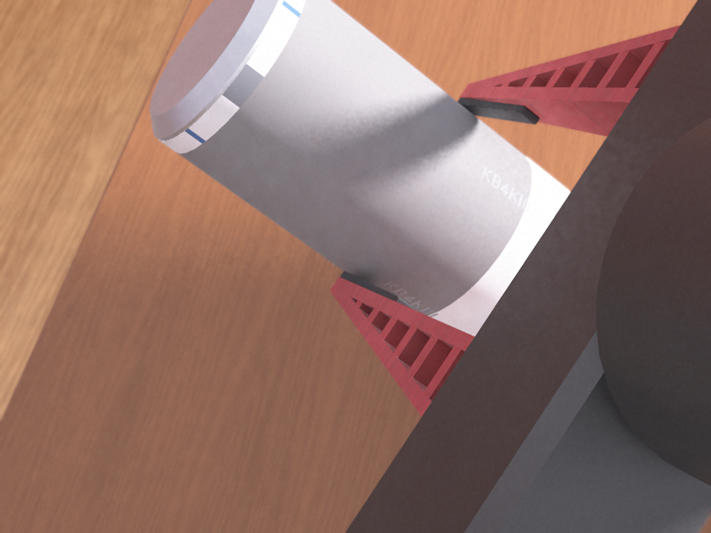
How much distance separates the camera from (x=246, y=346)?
75.1 cm

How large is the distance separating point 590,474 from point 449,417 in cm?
3.1

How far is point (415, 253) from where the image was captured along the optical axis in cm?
36.3

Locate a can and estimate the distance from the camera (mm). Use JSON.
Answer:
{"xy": [354, 153], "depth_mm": 349}

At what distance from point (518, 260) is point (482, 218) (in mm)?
15

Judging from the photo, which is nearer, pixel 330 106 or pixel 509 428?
pixel 509 428

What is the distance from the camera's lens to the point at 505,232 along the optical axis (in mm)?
366

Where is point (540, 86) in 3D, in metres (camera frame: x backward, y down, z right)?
(-0.349, -0.043, 0.044)

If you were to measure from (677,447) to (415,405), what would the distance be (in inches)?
3.23

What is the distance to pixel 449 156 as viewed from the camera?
360mm

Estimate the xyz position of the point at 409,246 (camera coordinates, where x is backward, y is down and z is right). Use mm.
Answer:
(-362, -5, 13)

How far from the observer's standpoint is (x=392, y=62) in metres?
0.360

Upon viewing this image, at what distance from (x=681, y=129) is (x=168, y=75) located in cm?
15.7

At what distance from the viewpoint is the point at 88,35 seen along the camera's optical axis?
2184 millimetres

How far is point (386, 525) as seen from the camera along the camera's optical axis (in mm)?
256

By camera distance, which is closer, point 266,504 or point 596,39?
point 266,504

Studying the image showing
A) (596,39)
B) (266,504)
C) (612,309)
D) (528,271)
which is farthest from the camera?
(596,39)

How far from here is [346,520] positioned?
688 millimetres
